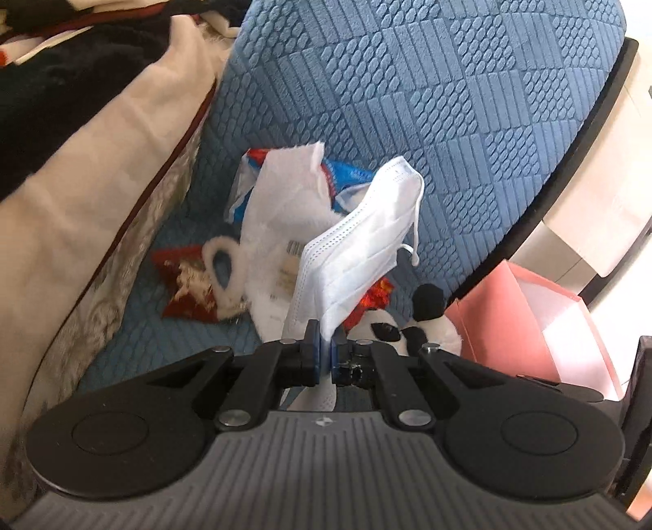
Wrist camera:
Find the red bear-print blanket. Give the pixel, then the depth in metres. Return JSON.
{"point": null, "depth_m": null}
Is a white face mask in the frame? Return JSON.
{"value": true}
